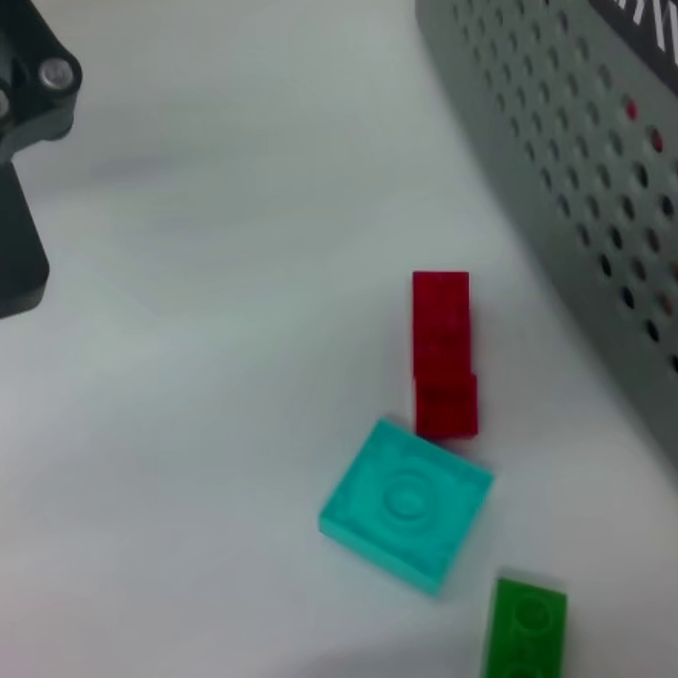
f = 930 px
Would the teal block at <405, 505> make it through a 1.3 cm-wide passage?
no
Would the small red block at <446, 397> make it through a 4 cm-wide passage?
yes
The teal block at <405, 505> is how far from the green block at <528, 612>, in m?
0.036
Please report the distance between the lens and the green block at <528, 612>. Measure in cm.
21.0
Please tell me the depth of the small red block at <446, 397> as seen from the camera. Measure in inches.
9.4
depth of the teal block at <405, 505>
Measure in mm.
224
